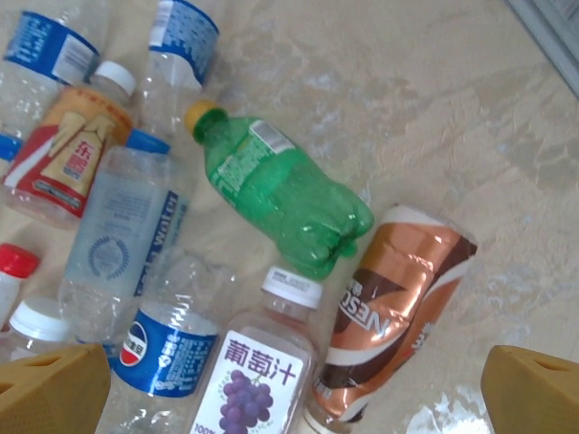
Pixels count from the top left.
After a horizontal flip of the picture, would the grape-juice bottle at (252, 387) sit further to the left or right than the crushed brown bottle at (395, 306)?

right

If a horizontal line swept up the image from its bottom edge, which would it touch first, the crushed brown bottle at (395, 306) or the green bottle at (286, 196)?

the crushed brown bottle

